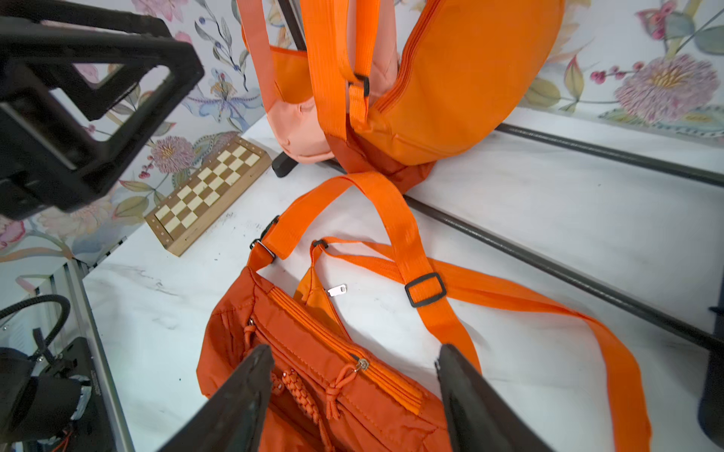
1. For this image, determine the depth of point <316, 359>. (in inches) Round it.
About 11 inches
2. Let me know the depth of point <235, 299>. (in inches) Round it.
About 12 inches
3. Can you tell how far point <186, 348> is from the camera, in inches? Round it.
About 14 inches
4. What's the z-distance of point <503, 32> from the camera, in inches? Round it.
About 11 inches
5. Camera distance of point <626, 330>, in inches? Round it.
About 10 inches
